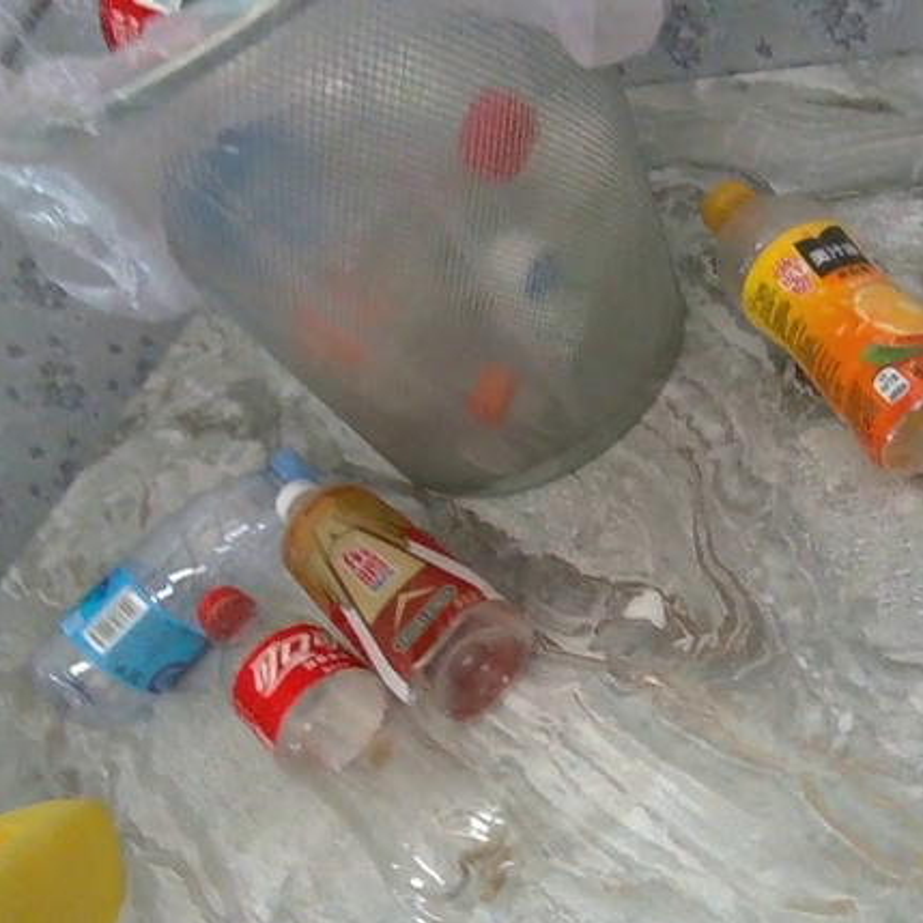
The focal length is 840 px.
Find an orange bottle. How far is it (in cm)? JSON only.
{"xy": [859, 345], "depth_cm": 36.3}
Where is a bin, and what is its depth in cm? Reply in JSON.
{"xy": [407, 237], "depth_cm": 32.7}
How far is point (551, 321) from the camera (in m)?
0.387
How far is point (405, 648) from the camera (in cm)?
37.1
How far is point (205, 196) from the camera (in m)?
0.303
